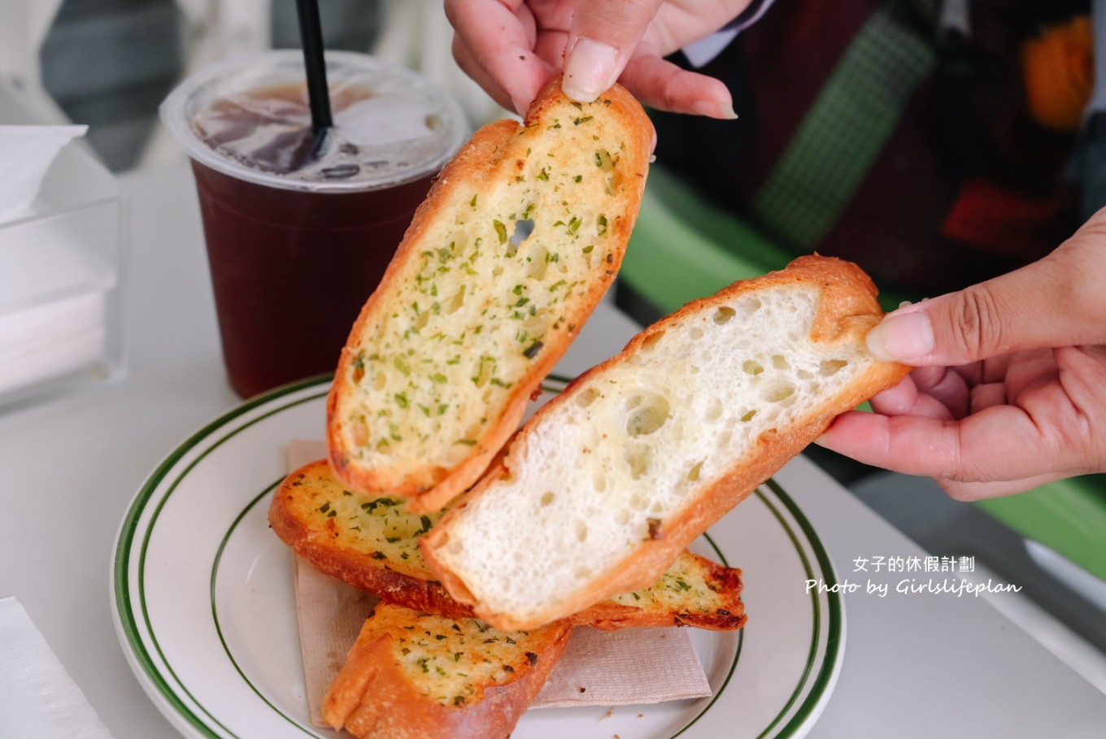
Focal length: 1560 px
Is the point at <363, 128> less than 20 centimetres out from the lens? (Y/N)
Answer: N.
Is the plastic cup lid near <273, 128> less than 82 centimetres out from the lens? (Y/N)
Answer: Y.
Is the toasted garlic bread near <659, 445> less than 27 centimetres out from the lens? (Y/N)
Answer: N.
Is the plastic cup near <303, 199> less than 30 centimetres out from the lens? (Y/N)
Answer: N.
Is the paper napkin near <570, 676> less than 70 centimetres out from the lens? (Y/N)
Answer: Y.
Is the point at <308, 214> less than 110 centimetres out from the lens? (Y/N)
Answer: Y.
